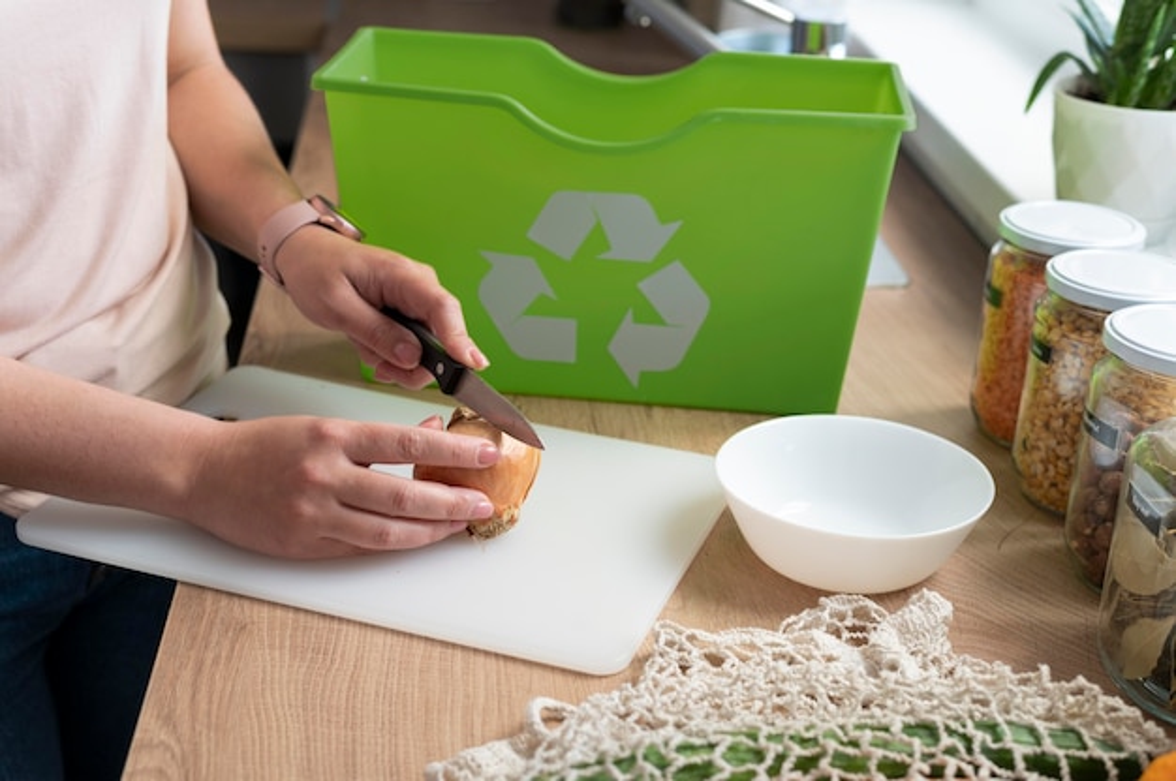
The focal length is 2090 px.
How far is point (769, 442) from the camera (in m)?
1.222
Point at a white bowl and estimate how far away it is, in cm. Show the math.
Location: (851, 500)
Edge pixels: (722, 485), (983, 513)
Span in pixels = √((983 - 722)² + (513 - 485)²) = 262 px
Actual span ≈ 15.1 cm
Depth = focal length × actual span / span in pixels = 2090 × 15.1 / 262 = 120.5 cm
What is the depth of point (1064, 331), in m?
1.160
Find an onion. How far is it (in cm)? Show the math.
Location: (493, 477)
Edge pixels: (455, 410), (517, 522)
Span in pixels = √((517 - 455)² + (522 - 410)²) = 128 px
Actual span ≈ 7.1 cm
Depth = focal length × actual span / span in pixels = 2090 × 7.1 / 128 = 115.9 cm
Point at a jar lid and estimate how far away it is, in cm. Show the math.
Location: (1069, 228)
Edge pixels: (1000, 222), (1146, 231)
Span in pixels = √((1146 - 1000)² + (231 - 222)²) = 146 px
Actual span ≈ 8.6 cm
Depth = focal length × actual span / span in pixels = 2090 × 8.6 / 146 = 123.1 cm
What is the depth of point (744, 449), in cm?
121.4
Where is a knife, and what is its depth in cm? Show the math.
Location: (466, 383)
Edge pixels: (384, 308), (541, 449)
Span in pixels = √((541 - 384)² + (449 - 308)²) = 211 px
Actual span ≈ 11.9 cm
Depth = focal length × actual span / span in pixels = 2090 × 11.9 / 211 = 117.9 cm
